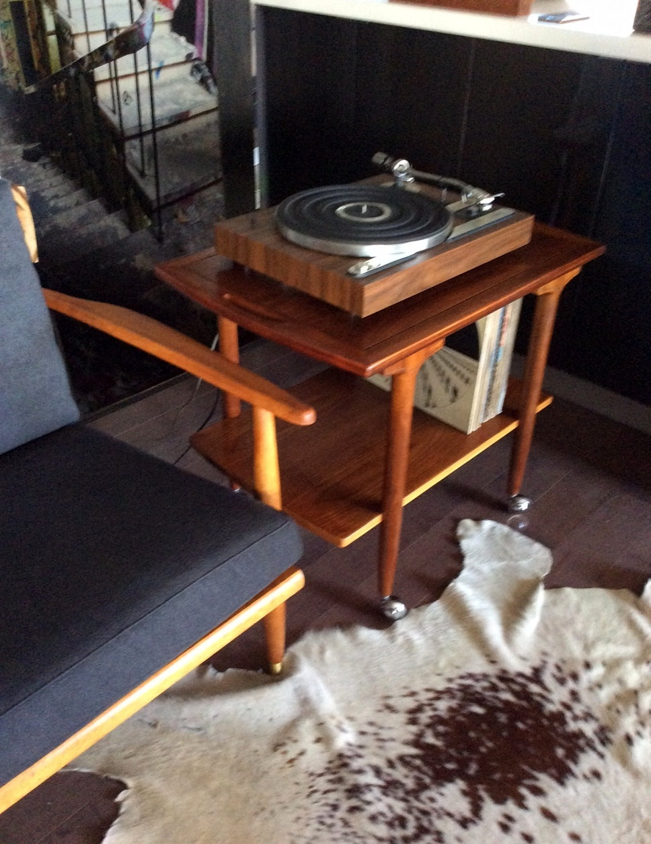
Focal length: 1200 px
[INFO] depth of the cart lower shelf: 2.2m
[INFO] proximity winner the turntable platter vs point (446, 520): the turntable platter
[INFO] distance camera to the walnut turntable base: 1.9m
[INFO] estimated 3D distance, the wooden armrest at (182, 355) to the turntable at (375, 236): 0.4m
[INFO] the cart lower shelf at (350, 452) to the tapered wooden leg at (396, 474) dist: 0.2m
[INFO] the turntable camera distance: 1.9m
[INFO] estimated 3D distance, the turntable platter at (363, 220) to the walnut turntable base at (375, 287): 0.2m
